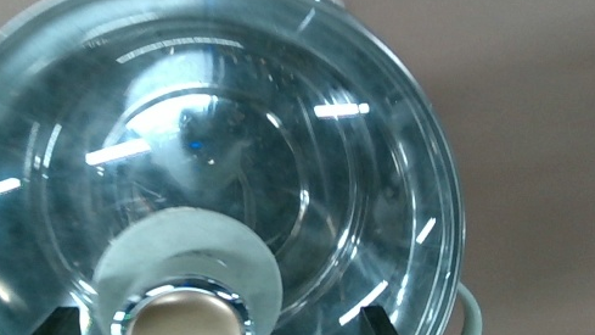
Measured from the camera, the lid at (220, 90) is 26.0 centimetres away.
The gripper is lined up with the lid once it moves 0.6 centimetres to the left and 7.9 centimetres up.
